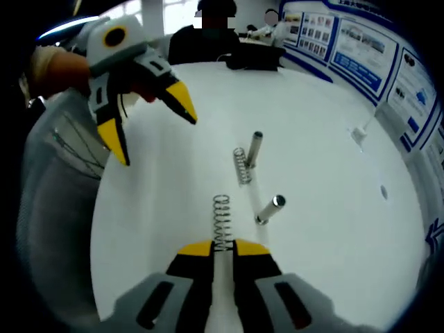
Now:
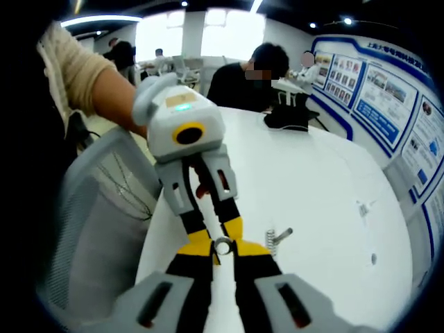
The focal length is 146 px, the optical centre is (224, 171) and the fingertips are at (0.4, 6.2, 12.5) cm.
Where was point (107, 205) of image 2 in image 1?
[59, 165]
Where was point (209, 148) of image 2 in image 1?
[138, 52]
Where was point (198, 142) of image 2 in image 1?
[124, 43]
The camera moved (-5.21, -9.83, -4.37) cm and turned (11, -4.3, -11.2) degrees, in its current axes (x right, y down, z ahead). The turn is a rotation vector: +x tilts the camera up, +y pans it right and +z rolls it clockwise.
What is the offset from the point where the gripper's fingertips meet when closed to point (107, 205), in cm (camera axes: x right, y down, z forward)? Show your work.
Match in image 1: (59, 165)
Lens distortion: too large to triangulate
Depth by eye ≈ 20.1 cm
Right of the camera ≈ -21.7 cm
Down from the camera ≈ 6.3 cm
From the fingertips = (right, down, depth) - fingertips = (-21.7, 6.3, 20.1) - (0.4, 6.2, 12.5) = (-22.1, 0.1, 7.6) cm
Between the fingers? no
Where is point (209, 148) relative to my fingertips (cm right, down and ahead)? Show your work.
Match in image 1: (138, 52)
Lens distortion: too large to triangulate
Depth by eye ≈ 15.9 cm
Right of the camera = (x - centre x) · depth / focal length = (209 - 224) · 15.9 / 146 = -1.6 cm
Down from the camera = (y - centre y) · depth / focal length = (148 - 171) · 15.9 / 146 = -2.5 cm
From the fingertips = (right, down, depth) - fingertips = (-1.6, -2.5, 15.9) - (0.4, 6.2, 12.5) = (-2.0, -8.7, 3.4) cm
Between the fingers? no
